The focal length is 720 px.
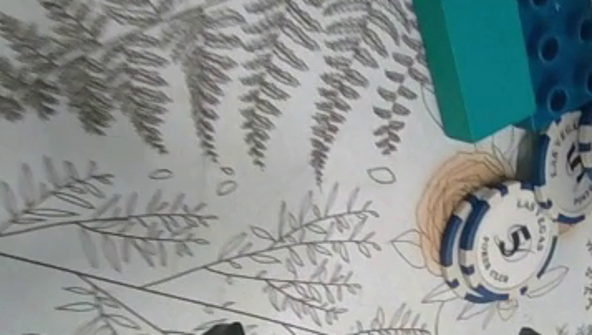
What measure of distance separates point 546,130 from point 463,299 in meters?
0.060

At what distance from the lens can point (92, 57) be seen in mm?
165

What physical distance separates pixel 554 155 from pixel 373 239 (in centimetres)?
6.6

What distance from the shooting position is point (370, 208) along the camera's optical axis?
0.670 ft

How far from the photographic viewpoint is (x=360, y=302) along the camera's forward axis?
0.209 meters

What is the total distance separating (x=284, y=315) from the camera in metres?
0.198

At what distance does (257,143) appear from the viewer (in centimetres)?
18.5

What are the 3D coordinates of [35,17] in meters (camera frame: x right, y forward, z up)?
(-0.053, 0.159, 0.030)

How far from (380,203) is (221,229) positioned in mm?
48

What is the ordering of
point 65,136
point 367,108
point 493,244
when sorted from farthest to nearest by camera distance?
point 493,244
point 367,108
point 65,136

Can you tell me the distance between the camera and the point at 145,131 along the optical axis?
0.567 feet

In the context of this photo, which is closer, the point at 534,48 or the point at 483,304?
the point at 534,48

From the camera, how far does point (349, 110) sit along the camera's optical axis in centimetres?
19.5

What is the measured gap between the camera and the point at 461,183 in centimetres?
21.7

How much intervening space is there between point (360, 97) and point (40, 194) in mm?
84

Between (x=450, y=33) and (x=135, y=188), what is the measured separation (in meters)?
0.089

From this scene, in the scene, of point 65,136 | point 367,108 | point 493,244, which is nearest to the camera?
point 65,136

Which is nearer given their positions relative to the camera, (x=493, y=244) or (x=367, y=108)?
(x=367, y=108)

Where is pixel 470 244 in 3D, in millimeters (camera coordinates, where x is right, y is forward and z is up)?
(54, 214, -24)

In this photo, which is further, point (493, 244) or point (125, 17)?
point (493, 244)

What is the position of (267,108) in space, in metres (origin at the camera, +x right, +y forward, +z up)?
(-0.006, 0.185, 0.014)

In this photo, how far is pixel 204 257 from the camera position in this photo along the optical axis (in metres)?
0.185

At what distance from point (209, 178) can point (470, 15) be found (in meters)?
0.081
